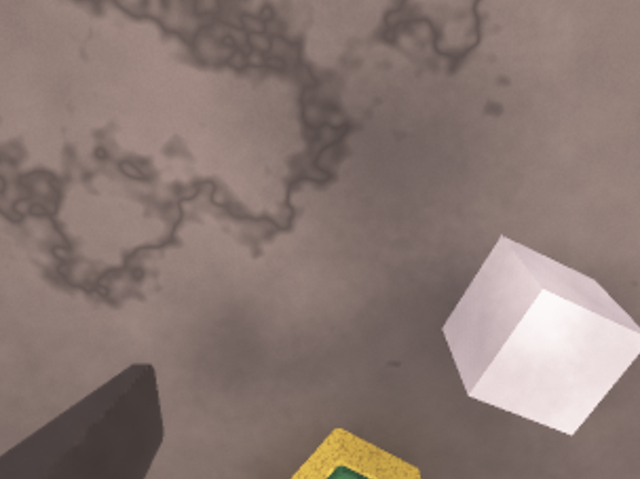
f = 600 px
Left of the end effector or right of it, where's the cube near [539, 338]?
right
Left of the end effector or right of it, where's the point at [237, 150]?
left
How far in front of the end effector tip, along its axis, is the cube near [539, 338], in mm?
106 mm
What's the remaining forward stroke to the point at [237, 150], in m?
0.140 m
